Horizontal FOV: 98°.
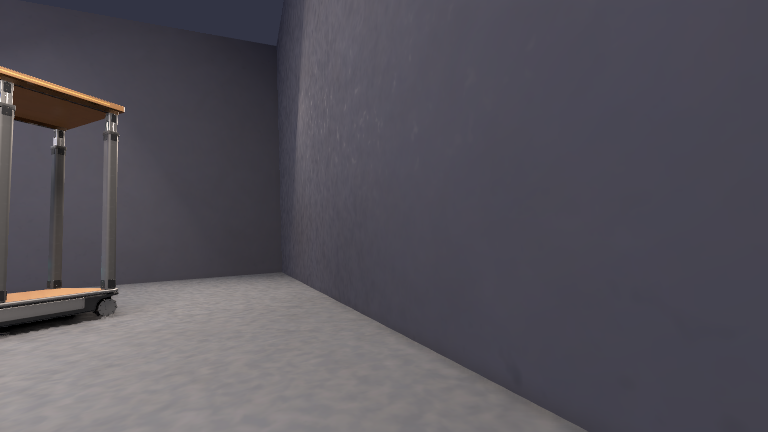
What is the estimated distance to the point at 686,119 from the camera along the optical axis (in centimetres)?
38.9

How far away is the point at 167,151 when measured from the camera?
4096 millimetres

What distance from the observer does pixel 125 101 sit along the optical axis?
156.63 inches

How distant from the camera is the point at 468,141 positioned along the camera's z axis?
2.506 feet

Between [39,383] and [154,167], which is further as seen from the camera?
[154,167]

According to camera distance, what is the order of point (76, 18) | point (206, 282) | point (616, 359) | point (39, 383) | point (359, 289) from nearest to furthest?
1. point (616, 359)
2. point (39, 383)
3. point (359, 289)
4. point (206, 282)
5. point (76, 18)

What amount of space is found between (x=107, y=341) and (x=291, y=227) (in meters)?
2.362

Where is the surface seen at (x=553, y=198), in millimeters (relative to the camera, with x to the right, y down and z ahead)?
(284, -29, 557)

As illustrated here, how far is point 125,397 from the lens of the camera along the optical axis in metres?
0.717

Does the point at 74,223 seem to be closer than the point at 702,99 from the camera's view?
No

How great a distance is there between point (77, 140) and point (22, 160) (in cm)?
52.1

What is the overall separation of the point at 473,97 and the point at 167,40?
16.260 ft

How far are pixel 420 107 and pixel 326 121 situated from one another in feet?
3.895

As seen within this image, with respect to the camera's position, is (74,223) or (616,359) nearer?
(616,359)

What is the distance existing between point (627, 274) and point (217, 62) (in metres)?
5.170

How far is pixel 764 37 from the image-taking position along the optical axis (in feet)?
1.085

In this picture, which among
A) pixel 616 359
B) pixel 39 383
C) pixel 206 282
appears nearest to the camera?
pixel 616 359

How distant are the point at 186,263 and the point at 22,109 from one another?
2603mm

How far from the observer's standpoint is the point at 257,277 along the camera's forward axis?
3803 mm

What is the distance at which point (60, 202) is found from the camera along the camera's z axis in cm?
198.3

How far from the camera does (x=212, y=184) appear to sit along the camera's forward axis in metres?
4.254

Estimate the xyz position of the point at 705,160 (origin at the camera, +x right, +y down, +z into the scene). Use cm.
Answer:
(36.1, -6.2, 37.4)

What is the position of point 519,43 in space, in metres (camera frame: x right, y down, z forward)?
(0.253, -0.322, 0.620)
